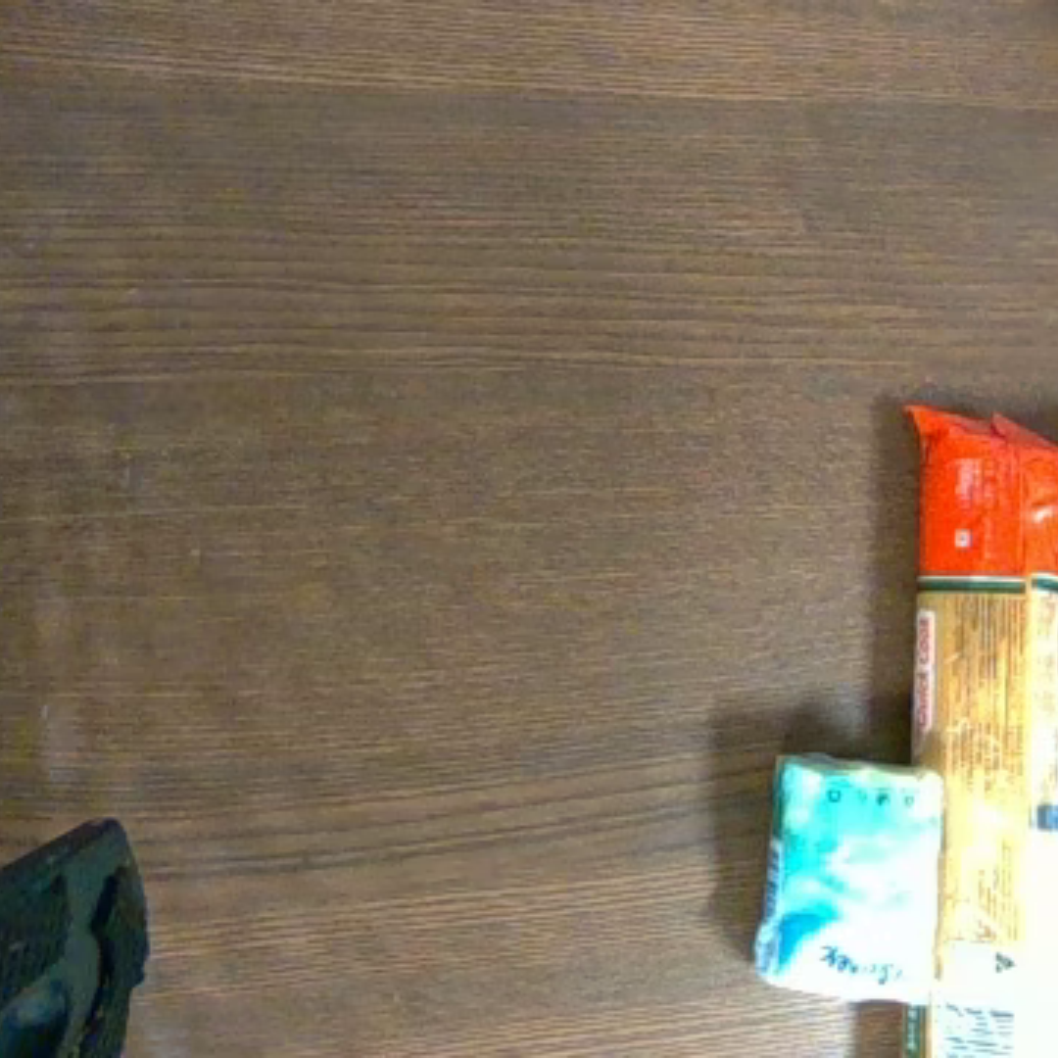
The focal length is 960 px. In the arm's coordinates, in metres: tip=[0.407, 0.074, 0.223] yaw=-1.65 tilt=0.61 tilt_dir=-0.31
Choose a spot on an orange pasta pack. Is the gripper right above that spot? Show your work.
Orange pasta pack: pixel (1035, 542)
Going straight down, the gripper lands at: (504, 719)
Offset right in the picture ≈ 0.181 m
Offset up in the picture ≈ 0.063 m
Picture right, in the arm's axes = (cos(yaw), sin(yaw)) = (cos(-1.65), sin(-1.65)) = (-0.079, -0.997)
Picture up, in the arm's axes = (-sin(yaw), cos(yaw)) = (0.997, -0.079)
Move = offset right * picture right + offset up * picture up = 0.181 * (-0.079, -0.997) + 0.063 * (0.997, -0.079) = (0.049, -0.185) m
Goal = tip + move = (0.407, 0.074) + (0.049, -0.185) = (0.456, -0.111) m
Distance to move = sqrt(0.049^2 + (-0.185)^2) = 0.191 m
Lined up (within 0.02 m)? 0.191 >= 0.02, so no
